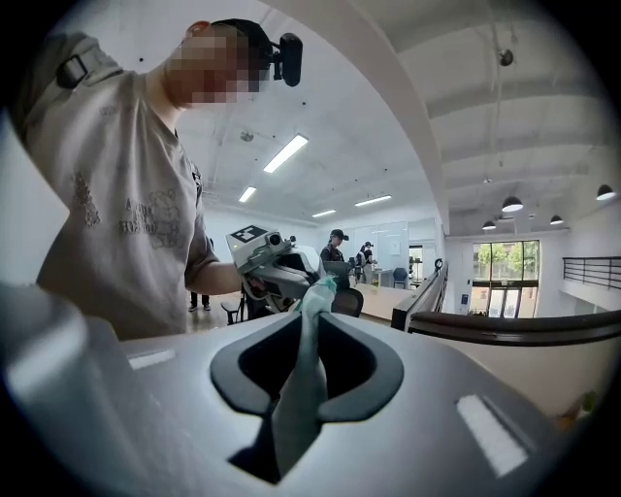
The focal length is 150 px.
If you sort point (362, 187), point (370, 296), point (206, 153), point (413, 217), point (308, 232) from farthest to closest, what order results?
point (308, 232) > point (362, 187) > point (413, 217) > point (206, 153) > point (370, 296)

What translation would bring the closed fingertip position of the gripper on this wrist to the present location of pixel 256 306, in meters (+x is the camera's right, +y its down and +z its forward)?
(-0.406, 0.444, 0.967)

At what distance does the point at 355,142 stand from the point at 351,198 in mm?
3110

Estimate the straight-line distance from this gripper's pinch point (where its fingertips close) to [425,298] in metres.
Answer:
0.853

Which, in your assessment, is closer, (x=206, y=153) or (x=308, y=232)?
(x=206, y=153)

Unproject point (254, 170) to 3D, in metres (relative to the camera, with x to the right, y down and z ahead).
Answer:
(-1.689, -2.284, 4.160)

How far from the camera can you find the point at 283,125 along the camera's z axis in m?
2.491

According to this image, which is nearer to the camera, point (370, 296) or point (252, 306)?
point (252, 306)

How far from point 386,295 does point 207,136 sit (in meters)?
4.319

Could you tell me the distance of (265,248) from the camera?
24.2cm

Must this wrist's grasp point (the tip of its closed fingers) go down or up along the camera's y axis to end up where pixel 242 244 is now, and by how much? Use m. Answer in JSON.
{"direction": "up", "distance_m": 0.052}

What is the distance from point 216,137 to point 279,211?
394.4cm

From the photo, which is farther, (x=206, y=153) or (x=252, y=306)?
(x=206, y=153)

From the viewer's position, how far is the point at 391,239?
473.1 centimetres

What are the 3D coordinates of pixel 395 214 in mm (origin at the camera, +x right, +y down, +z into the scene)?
(3093, -1052, 4754)

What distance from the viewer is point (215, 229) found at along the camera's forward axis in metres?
4.807

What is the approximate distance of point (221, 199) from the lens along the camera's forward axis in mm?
4942

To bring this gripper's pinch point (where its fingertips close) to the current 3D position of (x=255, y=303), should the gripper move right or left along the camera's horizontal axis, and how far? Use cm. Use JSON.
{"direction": "left", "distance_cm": 40.9}

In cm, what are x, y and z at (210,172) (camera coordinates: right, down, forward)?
(-303.9, -219.2, 376.3)

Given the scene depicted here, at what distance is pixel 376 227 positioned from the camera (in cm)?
519.0

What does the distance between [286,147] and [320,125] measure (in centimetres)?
115.0

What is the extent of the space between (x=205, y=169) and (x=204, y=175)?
401mm

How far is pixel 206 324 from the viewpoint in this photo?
2.058m

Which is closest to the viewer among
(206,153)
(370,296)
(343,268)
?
(343,268)

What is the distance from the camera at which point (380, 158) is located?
11.036ft

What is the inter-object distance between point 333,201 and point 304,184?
1751mm

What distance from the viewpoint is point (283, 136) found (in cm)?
280.3
